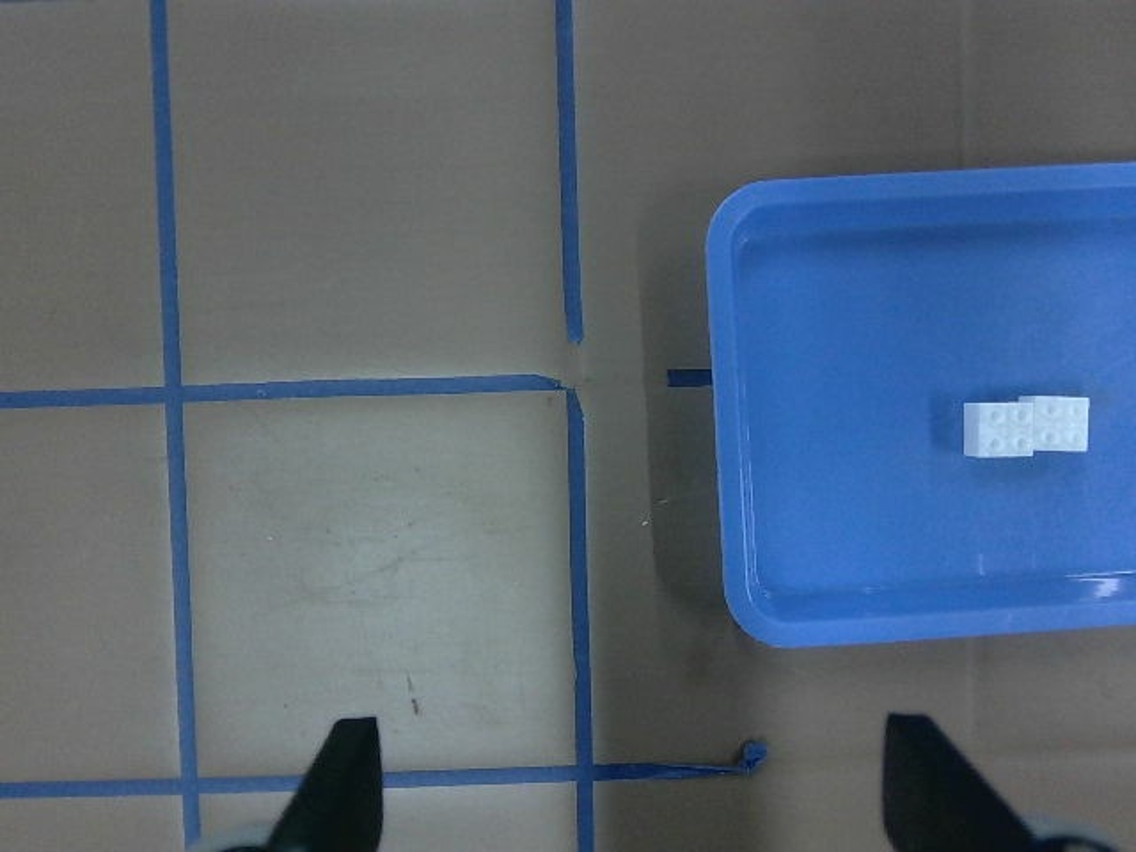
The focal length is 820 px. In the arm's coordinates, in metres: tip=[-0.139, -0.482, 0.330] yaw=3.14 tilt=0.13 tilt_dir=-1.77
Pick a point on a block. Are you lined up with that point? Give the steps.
Block: pixel (996, 426)
Going straight down, the gripper lands at: (585, 529)
Offset right in the image ~ 0.241 m
Offset up in the image ~ 0.057 m
Image right, in the arm's axes = (cos(yaw), sin(yaw)) = (cos(3.14), sin(3.14)) = (-1.000, 0.002)
Image up, in the arm's axes = (-sin(yaw), cos(yaw)) = (-0.002, -1.000)
Move = offset right * image right + offset up * image up = 0.241 * (-1.000, 0.002) + 0.057 * (-0.002, -1.000) = (-0.241, -0.057) m
New position = tip + move = (-0.139, -0.482) + (-0.241, -0.057) = (-0.380, -0.539) m
Distance to move = sqrt((-0.241)**2 + (-0.057)**2) = 0.248 m
Lined up (within 0.02 m)? 0.248 >= 0.02, so no
